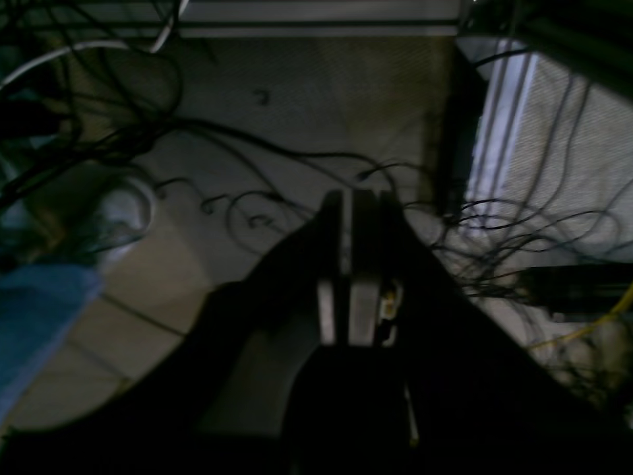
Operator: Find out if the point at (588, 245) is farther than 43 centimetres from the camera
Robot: yep
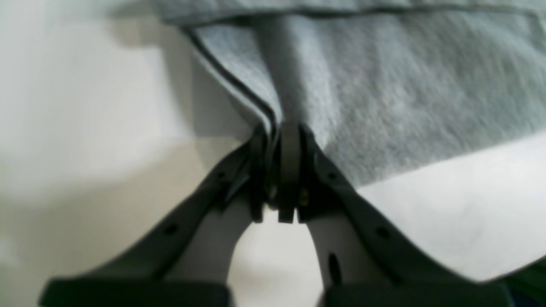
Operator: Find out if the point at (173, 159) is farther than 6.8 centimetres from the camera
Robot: yep
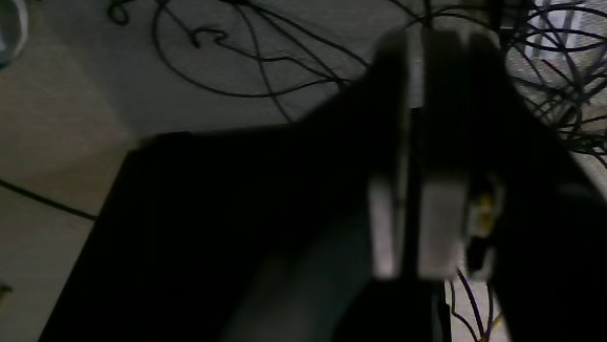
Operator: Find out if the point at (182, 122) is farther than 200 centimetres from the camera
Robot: nope
